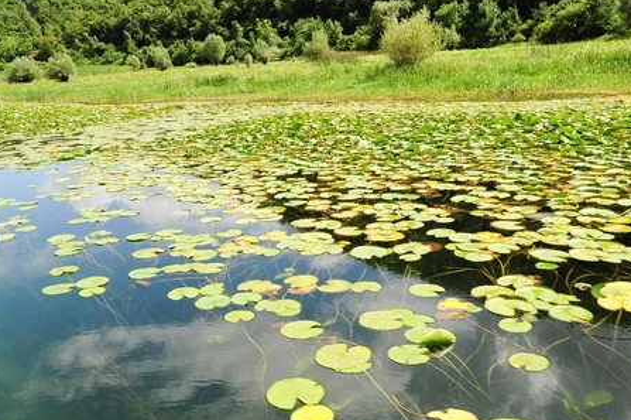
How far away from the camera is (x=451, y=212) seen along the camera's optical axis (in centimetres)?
320

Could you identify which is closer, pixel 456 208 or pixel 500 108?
pixel 456 208

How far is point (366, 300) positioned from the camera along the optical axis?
2024mm

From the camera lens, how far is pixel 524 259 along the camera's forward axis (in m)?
2.38

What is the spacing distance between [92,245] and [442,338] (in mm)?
2200

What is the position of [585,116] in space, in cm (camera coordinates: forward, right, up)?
(734, 427, 147)

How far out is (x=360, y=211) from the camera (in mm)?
3266

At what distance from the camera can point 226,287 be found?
2.16m

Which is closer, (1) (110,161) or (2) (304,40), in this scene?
(1) (110,161)

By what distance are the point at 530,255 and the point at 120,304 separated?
6.76 ft

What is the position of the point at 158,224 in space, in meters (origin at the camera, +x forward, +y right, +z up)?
(3.16, -1.10, -0.10)

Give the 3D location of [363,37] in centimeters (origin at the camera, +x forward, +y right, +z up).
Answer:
(5929, 616, 2223)

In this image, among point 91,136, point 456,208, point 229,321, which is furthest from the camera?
point 91,136

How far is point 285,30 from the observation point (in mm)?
76708

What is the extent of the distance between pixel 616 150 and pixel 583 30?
38051 mm

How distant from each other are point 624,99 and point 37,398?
12.2 meters

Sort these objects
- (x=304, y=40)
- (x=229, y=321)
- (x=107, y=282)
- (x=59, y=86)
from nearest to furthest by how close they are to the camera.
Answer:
(x=229, y=321) → (x=107, y=282) → (x=59, y=86) → (x=304, y=40)

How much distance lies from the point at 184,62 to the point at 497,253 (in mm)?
69179

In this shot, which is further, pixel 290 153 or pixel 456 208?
pixel 290 153

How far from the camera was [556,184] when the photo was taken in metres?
3.84

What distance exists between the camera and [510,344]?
1.64 meters

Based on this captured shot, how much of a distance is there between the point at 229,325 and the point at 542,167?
3792mm

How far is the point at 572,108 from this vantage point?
874 centimetres
